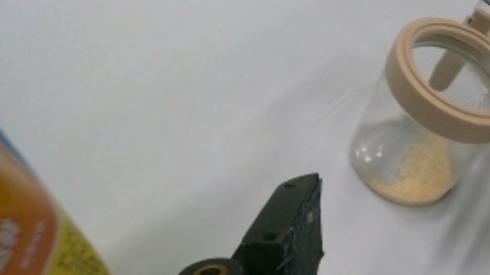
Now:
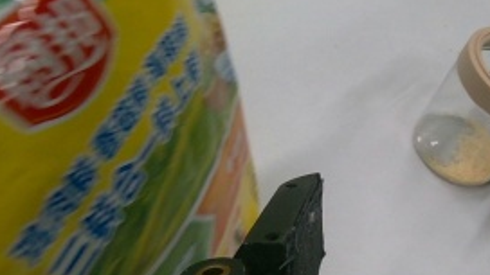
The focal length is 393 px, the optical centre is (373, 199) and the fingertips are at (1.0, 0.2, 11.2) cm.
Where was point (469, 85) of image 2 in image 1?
[400, 94]
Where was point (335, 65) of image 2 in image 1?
[255, 73]
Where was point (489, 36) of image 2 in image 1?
[422, 31]
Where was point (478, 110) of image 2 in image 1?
[415, 123]
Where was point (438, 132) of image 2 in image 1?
[380, 143]
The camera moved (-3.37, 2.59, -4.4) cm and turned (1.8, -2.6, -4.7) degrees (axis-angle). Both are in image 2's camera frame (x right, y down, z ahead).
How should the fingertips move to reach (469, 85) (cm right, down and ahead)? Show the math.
In image 1: (400, 94)
Lens distortion: small
With the camera's turn undone = (400, 94) rotated by (-1.8, 2.6, 4.7) degrees = (426, 110)
Parallax in x = 426 - 469 = -43 px
Pixels from centre = 426 - 373 = 53 px
Depth = (focal length * move right - pixels from centre * move ahead) / parallax = (393 * (-3.37) - 53 * (-4.4)) / (-43) = (-1324.41 - (-233.2)) / (-43) = -1091.21 / (-43) = 25.4 cm
Right of the camera = (x - centre x) * depth / focal length = (469 - 373) * 25.4 / 393 = 6.2 cm
Down from the camera = (y - centre y) * depth / focal length = (85 - 199) * 25.4 / 393 = -7.4 cm
From the fingertips = (right, down, depth) - fingertips = (6.2, -7.4, 25.4) - (1.0, 0.2, 11.2) = (5.2, -7.6, 14.2) cm
Between the fingers? no
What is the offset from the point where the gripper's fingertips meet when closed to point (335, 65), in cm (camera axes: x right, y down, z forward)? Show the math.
In image 1: (255, 73)
Lens distortion: small
With the camera's turn undone = (255, 73) rotated by (-1.8, 2.6, 4.7) degrees = (285, 80)
Parallax in x = 285 - 335 = -50 px
Pixels from centre = 285 - 373 = -88 px
Depth = (focal length * move right - pixels from centre * move ahead) / parallax = (393 * (-3.37) - (-88) * (-4.4)) / (-50) = (-1324.41 - 387.2) / (-50) = -1711.61 / (-50) = 34.2 cm
Right of the camera ≈ -3.2 cm
Down from the camera ≈ -11.8 cm
From the fingertips = (right, down, depth) - fingertips = (-3.2, -11.8, 34.2) - (1.0, 0.2, 11.2) = (-4.2, -12.0, 23.0) cm
Between the fingers? no
